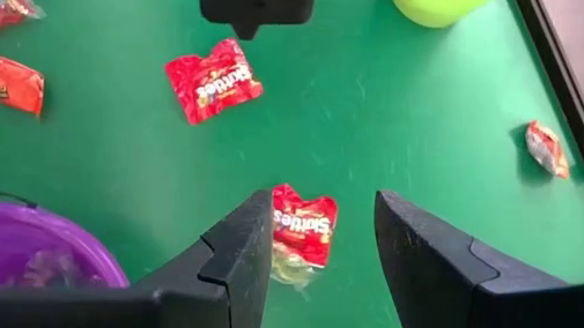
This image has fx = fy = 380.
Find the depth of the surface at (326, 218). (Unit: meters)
Estimated at 0.371 m.
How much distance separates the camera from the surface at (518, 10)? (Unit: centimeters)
About 48.5 cm.
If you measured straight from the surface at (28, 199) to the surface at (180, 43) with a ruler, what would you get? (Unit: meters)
Roughly 0.200 m.
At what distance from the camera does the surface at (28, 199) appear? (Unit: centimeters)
32.8 cm from the camera.
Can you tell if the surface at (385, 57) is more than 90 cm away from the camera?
No.
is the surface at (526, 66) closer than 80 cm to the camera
Yes.
